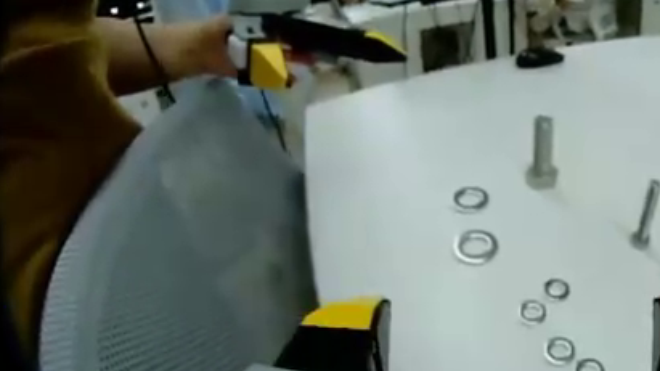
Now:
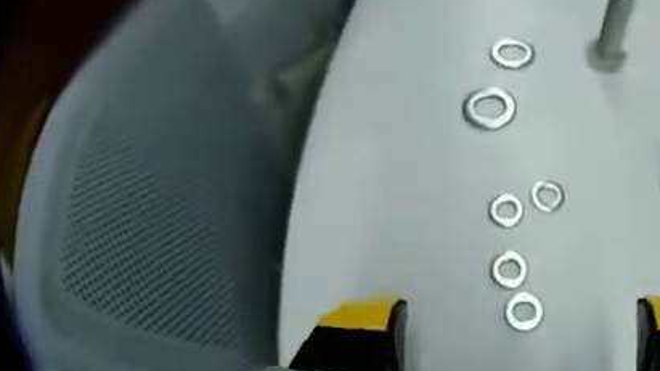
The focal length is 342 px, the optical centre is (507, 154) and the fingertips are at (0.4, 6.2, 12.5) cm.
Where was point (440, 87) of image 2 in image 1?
[426, 242]
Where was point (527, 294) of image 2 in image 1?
[581, 361]
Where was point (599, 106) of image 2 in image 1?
[555, 214]
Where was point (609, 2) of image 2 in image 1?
[535, 133]
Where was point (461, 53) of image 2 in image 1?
[429, 210]
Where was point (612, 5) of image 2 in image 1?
[538, 134]
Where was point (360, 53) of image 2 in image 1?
[337, 231]
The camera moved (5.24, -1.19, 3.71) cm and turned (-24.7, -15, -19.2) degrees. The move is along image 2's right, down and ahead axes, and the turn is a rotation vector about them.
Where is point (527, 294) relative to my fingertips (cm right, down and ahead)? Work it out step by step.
Same point in image 1: (581, 361)
Lens distortion: noticeable, but triangulation still works here
Corrected for the turn = (581, 361) rotated by (24.7, 15, 19.2) degrees = (617, 226)
Disparity in x = 617 - 527 = 90 px
Pixels from centre = 617 - 507 = 110 px
Depth = (focal length · move right - pixels from centre · move ahead) / disparity = (342 · 5.24 - 110 · 3.71) / 90 = (1792.08 - 408.1) / 90 = 1383.98 / 90 = 15.4 cm
Right of the camera ≈ 1.0 cm
Down from the camera ≈ 6.7 cm
From the fingertips = (right, down, depth) - fingertips = (1.0, 6.7, 15.4) - (0.4, 6.2, 12.5) = (0.6, 0.5, 2.9) cm
Between the fingers? no
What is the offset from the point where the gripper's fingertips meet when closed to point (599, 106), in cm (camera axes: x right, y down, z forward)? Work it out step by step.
Same point in image 1: (555, 214)
Lens distortion: small
Corrected for the turn = (555, 214) rotated by (24.7, 15, 19.2) degrees = (653, 95)
Disparity in x = 653 - 599 = 54 px
Pixels from centre = 653 - 507 = 146 px
Depth = (focal length · move right - pixels from centre · move ahead) / disparity = (342 · 5.24 - 146 · 3.71) / 54 = (1792.08 - 541.66) / 54 = 1250.42 / 54 = 23.2 cm
Right of the camera ≈ 6.5 cm
Down from the camera ≈ -3.4 cm
From the fingertips = (right, down, depth) - fingertips = (6.5, -3.4, 23.2) - (0.4, 6.2, 12.5) = (6.1, -9.6, 10.7) cm
Between the fingers? no
